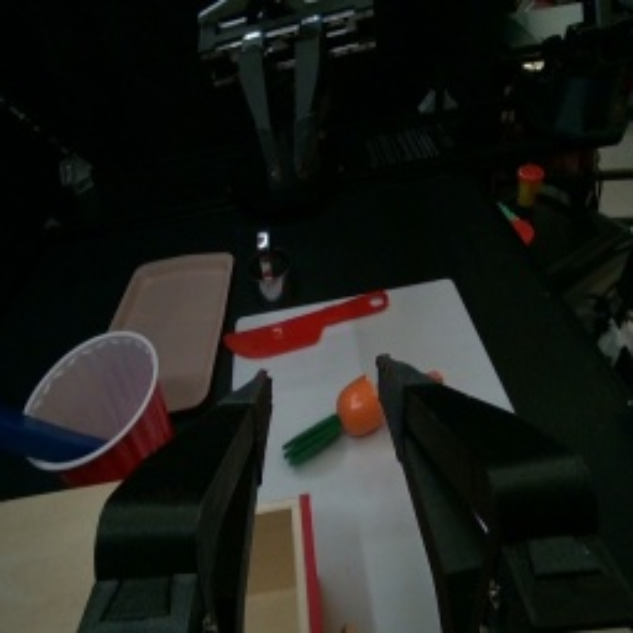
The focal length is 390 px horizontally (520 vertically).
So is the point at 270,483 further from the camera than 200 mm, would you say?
Yep
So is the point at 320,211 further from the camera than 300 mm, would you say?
Yep
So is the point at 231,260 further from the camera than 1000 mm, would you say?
Nope
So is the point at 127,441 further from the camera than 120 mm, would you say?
Yep
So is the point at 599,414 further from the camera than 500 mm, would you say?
Nope
